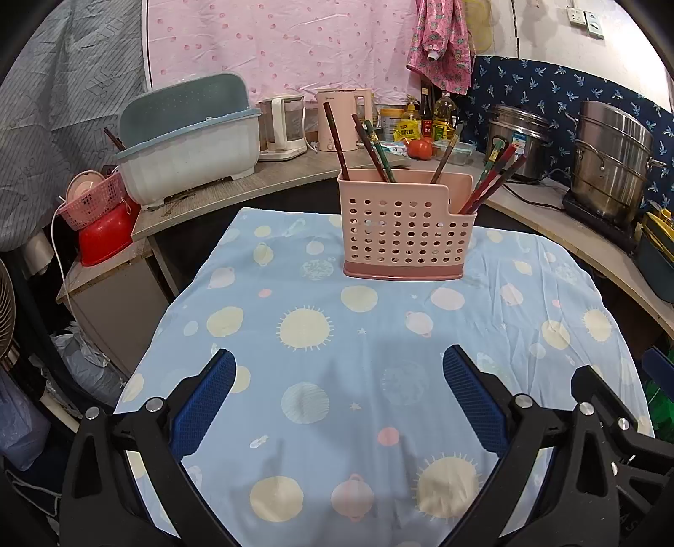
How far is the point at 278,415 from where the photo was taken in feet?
0.721

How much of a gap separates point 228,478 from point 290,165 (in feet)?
2.438

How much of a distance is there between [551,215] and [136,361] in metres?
1.308

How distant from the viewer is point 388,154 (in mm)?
783

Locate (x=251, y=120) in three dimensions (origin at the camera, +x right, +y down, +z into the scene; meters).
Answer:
(-0.219, -0.391, 0.554)

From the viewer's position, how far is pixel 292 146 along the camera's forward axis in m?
0.775

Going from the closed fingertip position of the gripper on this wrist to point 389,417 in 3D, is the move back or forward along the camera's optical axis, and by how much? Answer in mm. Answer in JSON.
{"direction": "forward", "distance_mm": 82}

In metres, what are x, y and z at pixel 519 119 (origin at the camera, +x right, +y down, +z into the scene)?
(0.607, -0.514, 0.591)

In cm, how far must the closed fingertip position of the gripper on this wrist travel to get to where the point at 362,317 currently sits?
19.0

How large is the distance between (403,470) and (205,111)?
929 mm

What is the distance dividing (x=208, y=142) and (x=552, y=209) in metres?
0.933

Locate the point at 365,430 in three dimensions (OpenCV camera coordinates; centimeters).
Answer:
(2.6, 14.3, 20.5)

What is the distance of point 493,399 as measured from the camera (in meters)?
0.068

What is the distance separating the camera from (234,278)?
1.270 feet

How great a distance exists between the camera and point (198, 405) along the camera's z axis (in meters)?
0.072

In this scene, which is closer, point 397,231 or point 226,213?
point 397,231

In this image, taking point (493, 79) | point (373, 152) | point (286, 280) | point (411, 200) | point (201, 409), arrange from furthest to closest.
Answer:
point (493, 79) → point (286, 280) → point (373, 152) → point (411, 200) → point (201, 409)

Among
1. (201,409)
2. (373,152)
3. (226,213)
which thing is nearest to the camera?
(201,409)

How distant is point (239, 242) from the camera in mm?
459

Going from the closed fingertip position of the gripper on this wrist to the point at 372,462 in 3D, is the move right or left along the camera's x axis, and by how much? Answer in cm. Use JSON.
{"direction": "right", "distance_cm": 3.0}

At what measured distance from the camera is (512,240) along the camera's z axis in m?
0.414

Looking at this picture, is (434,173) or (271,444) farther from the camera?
(434,173)

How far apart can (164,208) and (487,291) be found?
0.702m

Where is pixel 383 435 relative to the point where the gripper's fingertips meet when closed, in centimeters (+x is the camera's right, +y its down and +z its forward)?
(4.2, 11.2, 6.9)

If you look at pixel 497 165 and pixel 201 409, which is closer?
pixel 201 409

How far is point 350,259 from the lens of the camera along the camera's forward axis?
0.374 metres

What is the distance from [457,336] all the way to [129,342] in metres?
0.844
